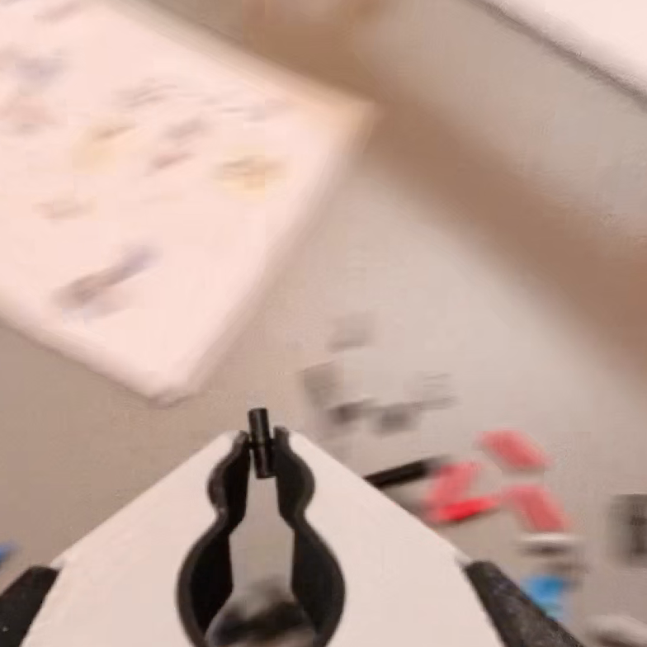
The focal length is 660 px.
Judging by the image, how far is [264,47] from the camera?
0.29 m

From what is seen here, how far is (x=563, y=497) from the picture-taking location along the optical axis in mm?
196

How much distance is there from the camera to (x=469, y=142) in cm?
25.9

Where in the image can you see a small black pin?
(261, 443)

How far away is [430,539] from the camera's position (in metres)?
0.10

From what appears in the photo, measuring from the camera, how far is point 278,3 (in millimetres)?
301

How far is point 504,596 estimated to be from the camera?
3.33 inches

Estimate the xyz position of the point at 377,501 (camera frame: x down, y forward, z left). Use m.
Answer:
(0.030, 0.106, -0.009)

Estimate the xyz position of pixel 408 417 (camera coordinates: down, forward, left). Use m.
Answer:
(0.032, 0.214, -0.027)

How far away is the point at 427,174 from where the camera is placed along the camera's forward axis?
255mm

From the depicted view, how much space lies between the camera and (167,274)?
0.25 meters
